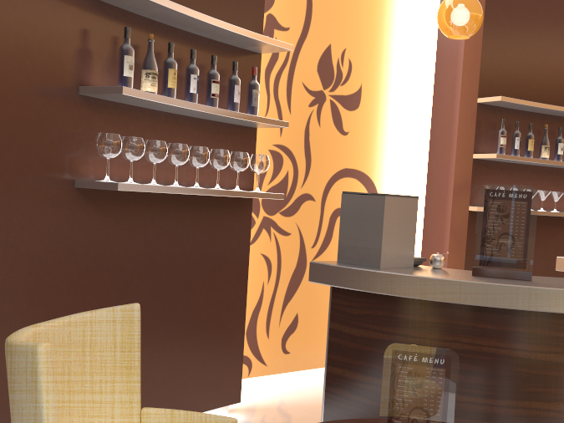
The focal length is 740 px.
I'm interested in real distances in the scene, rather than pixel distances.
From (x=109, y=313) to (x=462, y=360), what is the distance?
1.52 metres

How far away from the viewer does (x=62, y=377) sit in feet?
7.33

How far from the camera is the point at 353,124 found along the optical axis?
6.12 m

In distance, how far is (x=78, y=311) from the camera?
350 centimetres

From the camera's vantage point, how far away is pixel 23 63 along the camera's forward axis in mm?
3118

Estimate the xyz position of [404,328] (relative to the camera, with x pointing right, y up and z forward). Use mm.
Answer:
(537, -513, 3200)

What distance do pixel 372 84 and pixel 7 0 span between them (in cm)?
371

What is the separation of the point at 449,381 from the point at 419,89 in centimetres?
492

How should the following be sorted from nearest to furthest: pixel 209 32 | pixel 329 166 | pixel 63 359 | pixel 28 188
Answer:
pixel 63 359, pixel 28 188, pixel 209 32, pixel 329 166

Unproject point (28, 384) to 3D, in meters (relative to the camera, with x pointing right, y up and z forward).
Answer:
(-0.61, -0.42, 1.79)

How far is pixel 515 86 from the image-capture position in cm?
613

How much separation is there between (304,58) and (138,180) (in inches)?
93.7

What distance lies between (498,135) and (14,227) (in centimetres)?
402

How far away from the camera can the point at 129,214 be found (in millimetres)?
3765

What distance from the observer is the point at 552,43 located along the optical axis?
6292 mm

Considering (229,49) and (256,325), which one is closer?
(229,49)

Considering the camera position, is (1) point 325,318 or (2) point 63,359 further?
(1) point 325,318

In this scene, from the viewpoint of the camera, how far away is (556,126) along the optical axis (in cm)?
636

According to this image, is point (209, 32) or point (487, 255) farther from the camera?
point (209, 32)

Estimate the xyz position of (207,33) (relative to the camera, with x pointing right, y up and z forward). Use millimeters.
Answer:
(-399, 956, 4069)

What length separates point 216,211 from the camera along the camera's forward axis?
432cm

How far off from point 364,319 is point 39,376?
182 centimetres

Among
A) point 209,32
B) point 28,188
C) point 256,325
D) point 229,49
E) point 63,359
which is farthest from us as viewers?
point 256,325
